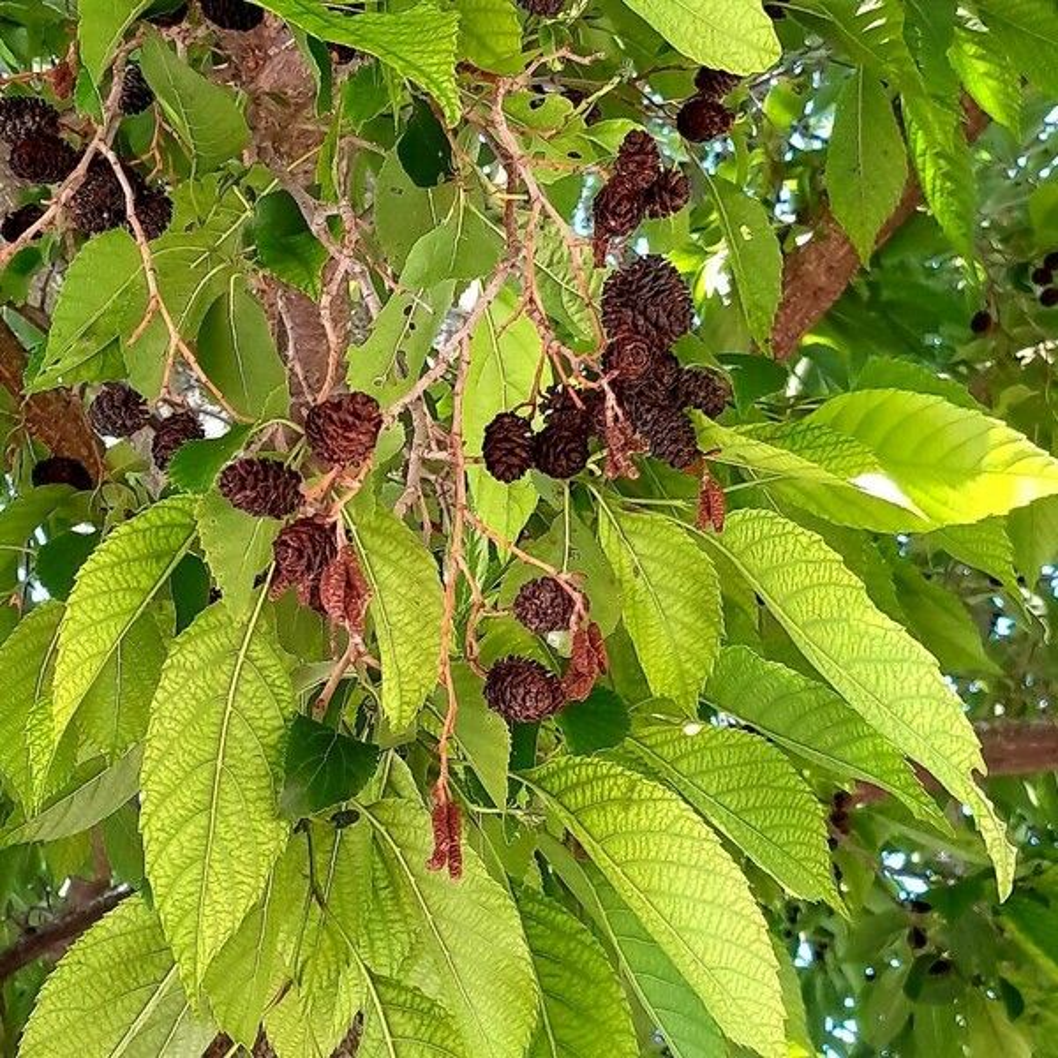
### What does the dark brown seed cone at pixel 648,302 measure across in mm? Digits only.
19

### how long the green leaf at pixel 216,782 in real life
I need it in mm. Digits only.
89

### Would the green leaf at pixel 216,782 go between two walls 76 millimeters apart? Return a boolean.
true

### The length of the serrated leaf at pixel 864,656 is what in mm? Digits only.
104

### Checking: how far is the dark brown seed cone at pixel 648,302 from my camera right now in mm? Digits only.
499

